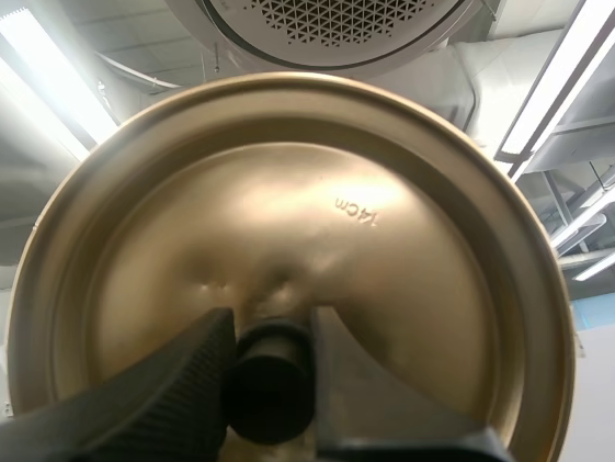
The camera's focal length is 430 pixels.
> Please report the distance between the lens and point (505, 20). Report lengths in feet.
around 6.5 ft
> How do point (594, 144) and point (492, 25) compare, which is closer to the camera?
point (492, 25)
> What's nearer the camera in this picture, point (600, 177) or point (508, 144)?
point (508, 144)
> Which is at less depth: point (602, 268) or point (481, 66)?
point (481, 66)
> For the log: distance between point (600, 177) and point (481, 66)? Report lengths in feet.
around 7.9 ft
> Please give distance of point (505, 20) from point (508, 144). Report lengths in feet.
around 1.9 ft
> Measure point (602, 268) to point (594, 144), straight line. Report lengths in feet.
around 7.1 ft
